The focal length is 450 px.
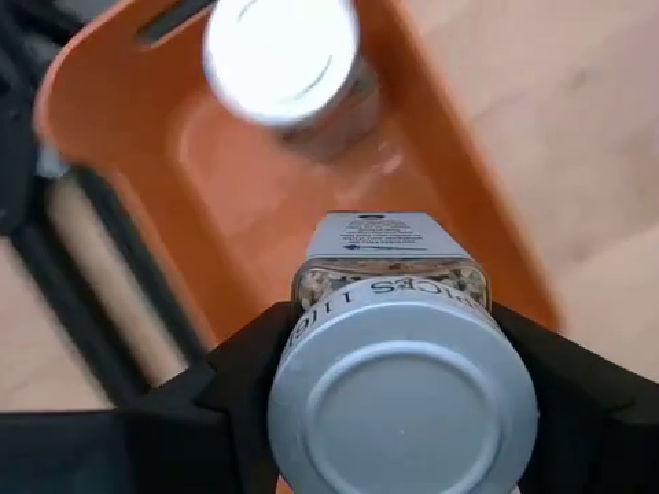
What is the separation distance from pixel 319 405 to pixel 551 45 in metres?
0.22

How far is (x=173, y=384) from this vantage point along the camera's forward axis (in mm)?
68

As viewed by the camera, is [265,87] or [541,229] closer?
[265,87]

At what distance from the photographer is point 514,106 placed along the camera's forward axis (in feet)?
0.73

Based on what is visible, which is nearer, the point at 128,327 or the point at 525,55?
the point at 525,55

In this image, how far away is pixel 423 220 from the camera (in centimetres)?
13.7

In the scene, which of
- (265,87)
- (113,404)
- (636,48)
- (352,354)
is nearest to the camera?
(352,354)

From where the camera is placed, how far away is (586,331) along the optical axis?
9.11 inches

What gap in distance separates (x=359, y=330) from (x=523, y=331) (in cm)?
3.9

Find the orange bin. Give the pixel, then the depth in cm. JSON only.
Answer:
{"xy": [195, 157], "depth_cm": 24.7}

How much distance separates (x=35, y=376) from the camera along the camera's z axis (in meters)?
0.28

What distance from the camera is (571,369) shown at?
6.9 cm

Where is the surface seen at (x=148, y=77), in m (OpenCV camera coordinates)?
(-0.082, -0.077, 0.205)

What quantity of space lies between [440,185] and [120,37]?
15.7 centimetres

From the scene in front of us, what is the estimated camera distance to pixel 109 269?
0.27 meters

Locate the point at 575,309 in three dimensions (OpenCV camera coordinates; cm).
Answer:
(13.1, 3.3, 23.1)

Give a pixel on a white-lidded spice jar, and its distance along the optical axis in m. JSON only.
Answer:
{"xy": [400, 398], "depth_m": 0.066}

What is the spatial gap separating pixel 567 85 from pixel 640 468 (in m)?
0.21

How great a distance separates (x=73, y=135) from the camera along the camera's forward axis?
18.6 cm
